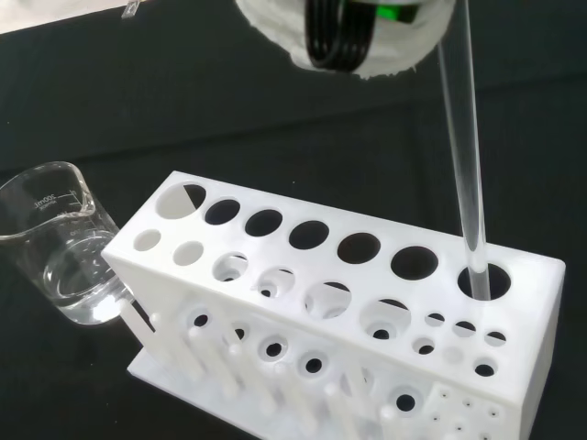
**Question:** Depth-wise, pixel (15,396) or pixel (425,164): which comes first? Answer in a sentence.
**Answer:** Looking at pixel (15,396) and pixel (425,164), the camera sits closer to pixel (15,396).

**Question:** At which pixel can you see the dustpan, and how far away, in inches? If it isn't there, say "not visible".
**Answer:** not visible

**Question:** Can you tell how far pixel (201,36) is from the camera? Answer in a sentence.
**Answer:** Pixel (201,36) is at a depth of 26.4 in.

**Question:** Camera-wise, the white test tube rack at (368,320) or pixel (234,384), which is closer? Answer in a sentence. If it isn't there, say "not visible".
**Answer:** In the depth comparison of the white test tube rack at (368,320) and pixel (234,384), the closer one is the white test tube rack at (368,320).

